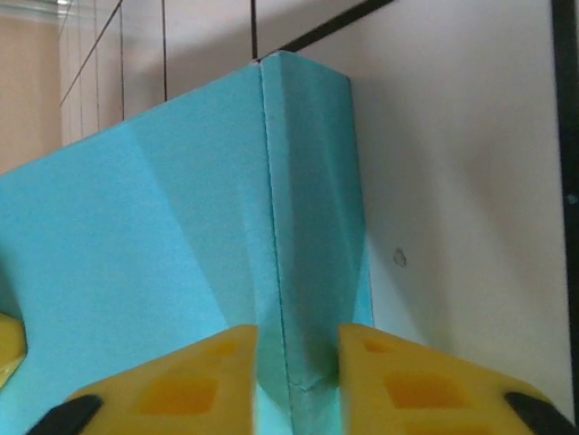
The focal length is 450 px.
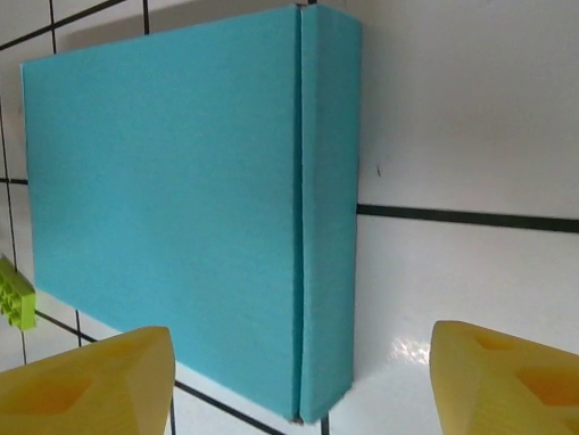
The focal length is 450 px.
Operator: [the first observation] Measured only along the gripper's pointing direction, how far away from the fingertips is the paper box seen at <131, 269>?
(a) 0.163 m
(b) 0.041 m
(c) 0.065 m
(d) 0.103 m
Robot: (b)
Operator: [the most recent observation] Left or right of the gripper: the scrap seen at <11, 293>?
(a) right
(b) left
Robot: (b)
